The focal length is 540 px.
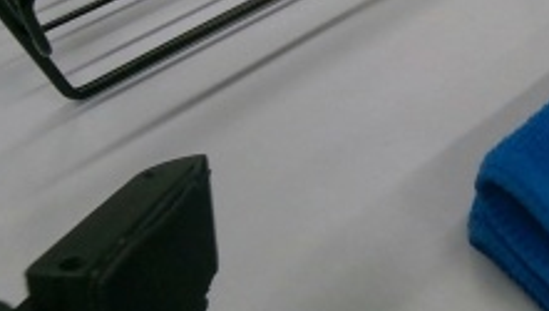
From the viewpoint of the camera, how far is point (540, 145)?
0.499 feet

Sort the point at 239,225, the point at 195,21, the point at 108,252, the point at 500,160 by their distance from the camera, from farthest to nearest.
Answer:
the point at 195,21, the point at 239,225, the point at 500,160, the point at 108,252

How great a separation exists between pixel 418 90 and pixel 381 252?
0.063 meters

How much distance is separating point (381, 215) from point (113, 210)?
10.0 cm

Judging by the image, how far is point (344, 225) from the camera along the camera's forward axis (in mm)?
165

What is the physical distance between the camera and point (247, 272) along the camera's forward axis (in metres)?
0.162

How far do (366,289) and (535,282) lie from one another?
0.047m

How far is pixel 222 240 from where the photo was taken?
0.168 meters

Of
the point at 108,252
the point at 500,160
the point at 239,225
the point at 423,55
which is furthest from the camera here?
the point at 423,55

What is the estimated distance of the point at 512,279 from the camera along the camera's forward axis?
0.488ft

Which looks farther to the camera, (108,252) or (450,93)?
(450,93)

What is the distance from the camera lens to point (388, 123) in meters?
0.183

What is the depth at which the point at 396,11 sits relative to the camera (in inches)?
8.26

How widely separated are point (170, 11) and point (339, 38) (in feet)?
0.222

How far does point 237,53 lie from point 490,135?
0.319 feet

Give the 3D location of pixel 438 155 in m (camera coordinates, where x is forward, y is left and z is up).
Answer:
(0.174, -0.055, 0.000)

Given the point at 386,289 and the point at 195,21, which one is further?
the point at 195,21

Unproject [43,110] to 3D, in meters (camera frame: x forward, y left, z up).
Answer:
(0.202, 0.077, 0.015)

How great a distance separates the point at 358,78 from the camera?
0.194 metres

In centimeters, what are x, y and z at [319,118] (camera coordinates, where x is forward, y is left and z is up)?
(18.7, -1.6, 1.3)

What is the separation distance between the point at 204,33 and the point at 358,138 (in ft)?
0.243

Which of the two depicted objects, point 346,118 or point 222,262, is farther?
point 346,118

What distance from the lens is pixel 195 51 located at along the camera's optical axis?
0.210m
